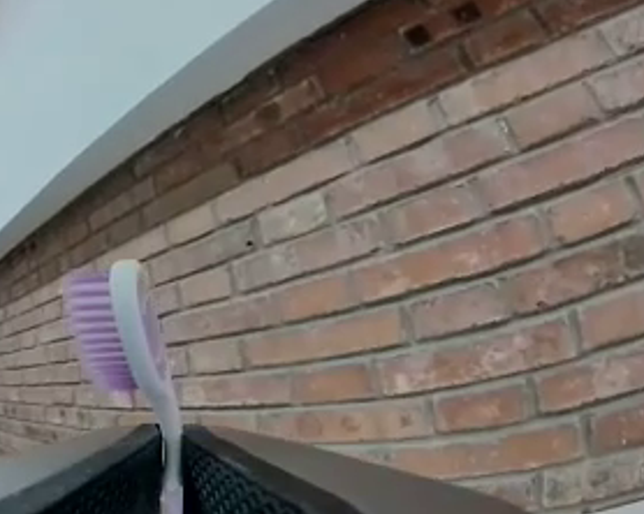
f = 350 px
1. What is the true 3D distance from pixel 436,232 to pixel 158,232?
45 cm.
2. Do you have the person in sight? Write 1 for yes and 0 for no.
0
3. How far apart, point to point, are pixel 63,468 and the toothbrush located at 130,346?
4 cm.
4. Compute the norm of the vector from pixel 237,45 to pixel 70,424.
90 cm.
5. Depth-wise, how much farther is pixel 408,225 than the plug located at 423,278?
Plug not visible.
